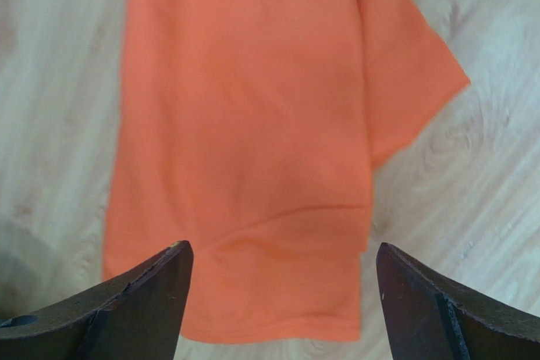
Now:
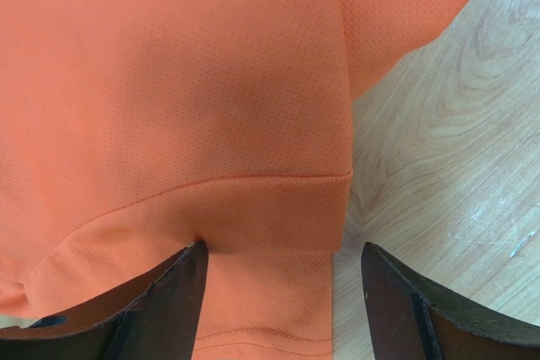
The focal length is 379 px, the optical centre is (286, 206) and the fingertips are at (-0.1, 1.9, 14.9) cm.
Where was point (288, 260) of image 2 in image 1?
[332, 262]
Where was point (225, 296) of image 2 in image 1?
[291, 291]
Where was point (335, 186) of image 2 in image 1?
[361, 213]
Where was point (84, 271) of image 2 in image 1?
[209, 270]
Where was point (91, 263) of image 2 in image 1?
[217, 264]
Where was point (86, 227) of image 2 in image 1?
[217, 242]
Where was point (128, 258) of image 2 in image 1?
[240, 261]
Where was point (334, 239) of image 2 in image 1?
[361, 248]
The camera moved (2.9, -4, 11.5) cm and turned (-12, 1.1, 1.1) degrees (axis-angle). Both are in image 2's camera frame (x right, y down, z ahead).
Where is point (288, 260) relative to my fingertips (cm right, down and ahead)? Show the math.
In image 1: (332, 262)
Lens distortion: small
Without the rotation = (332, 262) rotated by (12, -1.1, -1.1) degrees = (325, 181)
Disparity in y = 181 − 260 = -79 px
Pixels from centre = 181 − 206 = -25 px
Depth = (focal length × move down − pixels from centre × move ahead) / disparity = (379 × (-4) − (-25) × 11.5) / (-79) = (-1516 − (-287.5)) / (-79) = -1228.5 / (-79) = 15.6 cm
Right of the camera = (x − centre x) × depth / focal length = (288 − 286) × 15.6 / 379 = 0.1 cm
Down from the camera = (y − centre y) × depth / focal length = (260 − 206) × 15.6 / 379 = 2.2 cm
From the fingertips = (right, down, depth) − fingertips = (0.1, 2.2, 15.6) − (-0.1, 1.9, 14.9) = (0.2, 0.3, 0.7) cm
Between the fingers? yes
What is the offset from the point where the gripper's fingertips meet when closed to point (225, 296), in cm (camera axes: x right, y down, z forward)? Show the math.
In image 1: (291, 291)
Lens distortion: small
Without the rotation = (291, 291) rotated by (12, -1.1, -1.1) degrees = (285, 210)
Disparity in y = 210 − 296 = -86 px
Pixels from centre = 210 − 206 = 4 px
Depth = (focal length × move down − pixels from centre × move ahead) / disparity = (379 × (-4) − 4 × 11.5) / (-86) = (-1516 − 46) / (-86) = -1562 / (-86) = 18.2 cm
Right of the camera = (x − centre x) × depth / focal length = (225 − 286) × 18.2 / 379 = -2.9 cm
Down from the camera = (y − centre y) × depth / focal length = (296 − 206) × 18.2 / 379 = 4.3 cm
From the fingertips = (right, down, depth) − fingertips = (-2.9, 4.3, 18.2) − (-0.1, 1.9, 14.9) = (-2.8, 2.4, 3.3) cm
Between the fingers? no
